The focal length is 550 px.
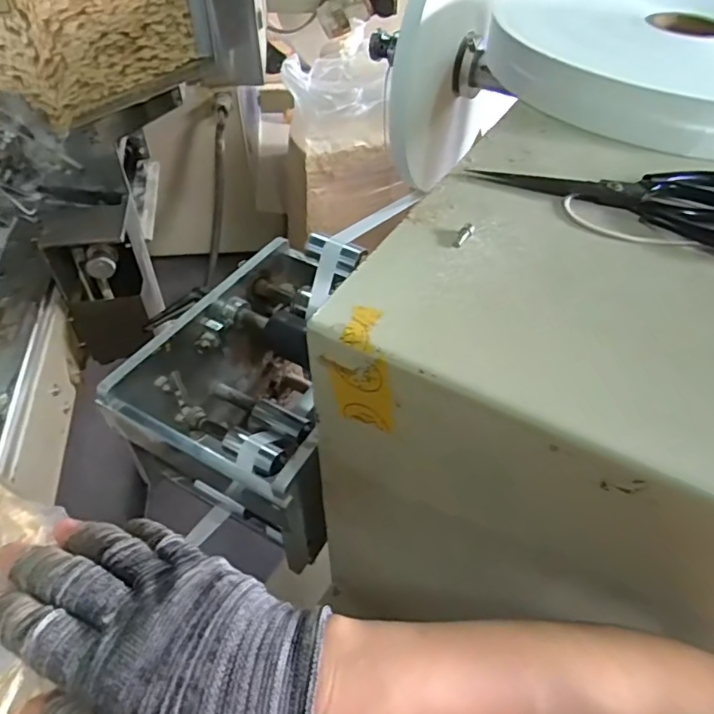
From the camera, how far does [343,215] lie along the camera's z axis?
1.856m

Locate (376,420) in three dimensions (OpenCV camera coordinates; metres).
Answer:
(0.014, 0.042, 0.366)

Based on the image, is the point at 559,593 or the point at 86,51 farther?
the point at 86,51

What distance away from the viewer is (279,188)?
7.177ft

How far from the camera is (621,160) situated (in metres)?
0.467

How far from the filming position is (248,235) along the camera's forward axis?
82.78 inches

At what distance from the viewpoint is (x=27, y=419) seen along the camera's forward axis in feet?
3.051

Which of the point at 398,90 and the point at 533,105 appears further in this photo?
the point at 398,90

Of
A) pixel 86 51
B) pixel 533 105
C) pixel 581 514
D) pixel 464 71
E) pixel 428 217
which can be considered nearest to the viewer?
pixel 581 514

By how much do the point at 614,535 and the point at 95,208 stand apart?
1169mm

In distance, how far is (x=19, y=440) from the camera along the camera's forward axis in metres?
0.899

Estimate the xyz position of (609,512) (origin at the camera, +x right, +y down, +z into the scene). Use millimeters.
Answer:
(143, 87, 303)

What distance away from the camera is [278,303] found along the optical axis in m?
0.825

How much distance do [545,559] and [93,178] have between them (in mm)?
1174

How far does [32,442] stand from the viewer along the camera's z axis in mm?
935

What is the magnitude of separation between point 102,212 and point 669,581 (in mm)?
1193

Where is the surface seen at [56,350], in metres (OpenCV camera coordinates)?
(-0.568, -0.015, 1.074)

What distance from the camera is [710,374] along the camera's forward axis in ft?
1.100

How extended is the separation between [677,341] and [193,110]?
185.3 cm

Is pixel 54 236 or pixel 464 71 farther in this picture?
pixel 54 236

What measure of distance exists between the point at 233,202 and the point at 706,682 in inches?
76.72

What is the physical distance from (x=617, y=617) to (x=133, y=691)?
0.299 meters

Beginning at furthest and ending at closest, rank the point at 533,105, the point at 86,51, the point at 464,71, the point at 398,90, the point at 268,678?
1. the point at 86,51
2. the point at 464,71
3. the point at 398,90
4. the point at 533,105
5. the point at 268,678
